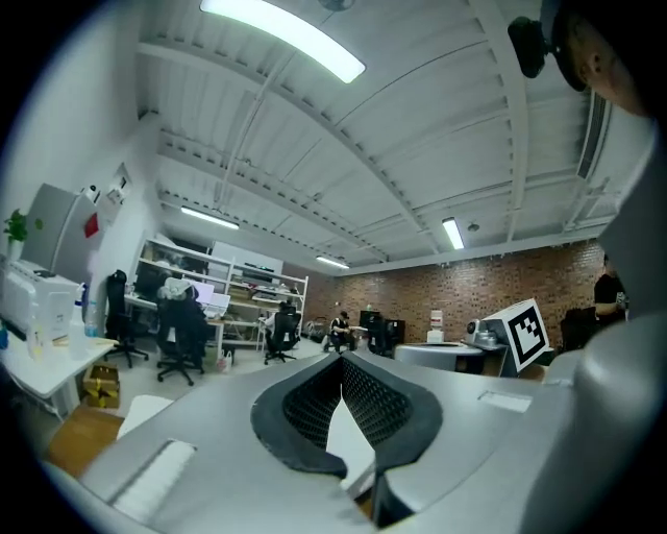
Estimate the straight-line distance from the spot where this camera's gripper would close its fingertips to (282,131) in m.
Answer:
2.094

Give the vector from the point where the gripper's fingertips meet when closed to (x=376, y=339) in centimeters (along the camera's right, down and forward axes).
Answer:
(82.8, 138.9, 296.3)

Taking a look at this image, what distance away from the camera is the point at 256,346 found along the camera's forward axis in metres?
3.053

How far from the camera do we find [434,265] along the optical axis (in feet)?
11.609

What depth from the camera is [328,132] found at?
1194mm

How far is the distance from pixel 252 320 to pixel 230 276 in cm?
117.2

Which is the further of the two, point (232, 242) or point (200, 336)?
point (232, 242)

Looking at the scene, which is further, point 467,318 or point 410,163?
point 467,318

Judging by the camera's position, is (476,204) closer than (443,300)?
Yes

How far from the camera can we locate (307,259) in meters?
4.991

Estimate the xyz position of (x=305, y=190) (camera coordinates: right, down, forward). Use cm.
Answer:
(-48.3, -125.9, 227.9)

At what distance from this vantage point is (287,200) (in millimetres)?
2498

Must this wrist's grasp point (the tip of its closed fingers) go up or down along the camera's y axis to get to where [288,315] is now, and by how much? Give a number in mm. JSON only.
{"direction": "down", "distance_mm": 772}

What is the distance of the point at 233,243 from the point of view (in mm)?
3488

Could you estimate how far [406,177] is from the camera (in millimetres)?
1799

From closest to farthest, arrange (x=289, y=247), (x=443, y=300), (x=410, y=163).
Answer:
(x=410, y=163)
(x=443, y=300)
(x=289, y=247)

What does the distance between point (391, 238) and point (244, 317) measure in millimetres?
3980

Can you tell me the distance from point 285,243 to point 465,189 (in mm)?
3987

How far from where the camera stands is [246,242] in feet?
12.154

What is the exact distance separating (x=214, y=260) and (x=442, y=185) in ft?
13.898

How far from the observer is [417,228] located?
8.713 ft

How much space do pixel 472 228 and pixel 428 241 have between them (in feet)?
3.381

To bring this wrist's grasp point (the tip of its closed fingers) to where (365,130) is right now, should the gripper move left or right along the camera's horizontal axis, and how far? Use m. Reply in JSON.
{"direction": "right", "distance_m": 0.285}

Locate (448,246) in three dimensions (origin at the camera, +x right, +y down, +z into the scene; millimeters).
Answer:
(2723, -583, 3330)

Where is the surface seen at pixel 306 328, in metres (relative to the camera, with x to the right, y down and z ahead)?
(-1.096, 2.121, 5.534)

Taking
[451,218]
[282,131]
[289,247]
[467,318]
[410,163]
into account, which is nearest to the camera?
[282,131]

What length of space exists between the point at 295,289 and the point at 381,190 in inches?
133.24
